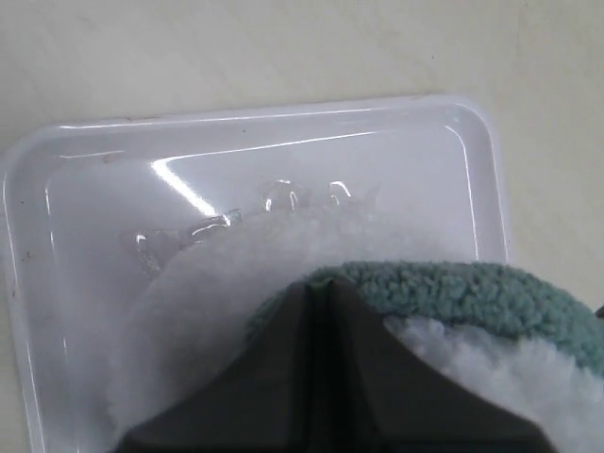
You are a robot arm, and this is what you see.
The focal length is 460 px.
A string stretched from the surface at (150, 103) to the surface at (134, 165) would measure 3cm.
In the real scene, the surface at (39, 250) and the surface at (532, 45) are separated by 30cm, point to point.
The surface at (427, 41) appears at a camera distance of 27cm.
